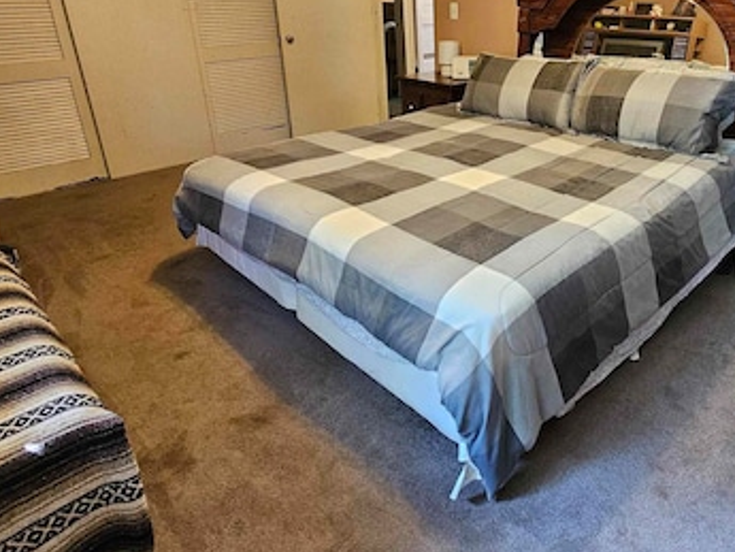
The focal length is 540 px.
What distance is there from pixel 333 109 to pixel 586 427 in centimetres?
370

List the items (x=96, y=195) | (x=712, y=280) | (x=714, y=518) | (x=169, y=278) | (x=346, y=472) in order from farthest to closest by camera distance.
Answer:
(x=96, y=195) > (x=169, y=278) > (x=712, y=280) > (x=346, y=472) > (x=714, y=518)

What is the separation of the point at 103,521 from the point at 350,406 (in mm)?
847

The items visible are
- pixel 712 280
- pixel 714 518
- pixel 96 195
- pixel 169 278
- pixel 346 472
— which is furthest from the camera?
pixel 96 195

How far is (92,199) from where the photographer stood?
3750 mm

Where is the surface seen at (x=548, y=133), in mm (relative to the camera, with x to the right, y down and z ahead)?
(914, -716, 2539)

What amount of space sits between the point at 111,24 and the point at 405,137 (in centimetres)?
233

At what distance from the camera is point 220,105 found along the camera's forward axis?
4288 millimetres

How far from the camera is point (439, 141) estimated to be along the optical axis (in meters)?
2.51

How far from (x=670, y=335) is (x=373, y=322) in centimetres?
123

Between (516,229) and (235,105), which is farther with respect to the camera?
(235,105)

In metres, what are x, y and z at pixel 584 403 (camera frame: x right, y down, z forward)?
(0.73, 0.42, 1.77)

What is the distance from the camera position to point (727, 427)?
5.21ft

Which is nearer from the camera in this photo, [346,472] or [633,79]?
[346,472]

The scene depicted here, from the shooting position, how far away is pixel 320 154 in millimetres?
2411

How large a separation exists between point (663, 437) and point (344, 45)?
3.95 m

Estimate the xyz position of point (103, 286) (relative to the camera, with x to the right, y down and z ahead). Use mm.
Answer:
(-1158, 20, 2756)

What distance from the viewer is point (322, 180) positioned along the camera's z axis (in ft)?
6.93

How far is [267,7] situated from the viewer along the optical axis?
165 inches

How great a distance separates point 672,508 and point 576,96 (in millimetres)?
1852

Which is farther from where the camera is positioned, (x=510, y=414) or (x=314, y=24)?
(x=314, y=24)

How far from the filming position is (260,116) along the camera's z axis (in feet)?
14.8

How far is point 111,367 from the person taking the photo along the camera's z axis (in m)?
2.23
